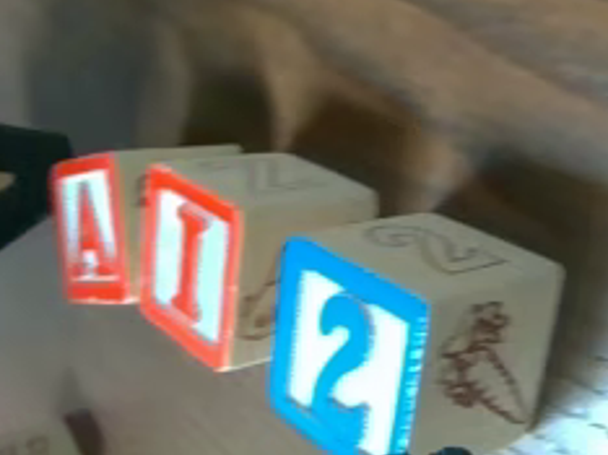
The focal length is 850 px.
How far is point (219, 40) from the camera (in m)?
0.184
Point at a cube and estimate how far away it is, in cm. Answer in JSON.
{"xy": [417, 302], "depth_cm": 10.6}
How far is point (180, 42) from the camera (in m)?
0.196
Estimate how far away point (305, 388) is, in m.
0.122
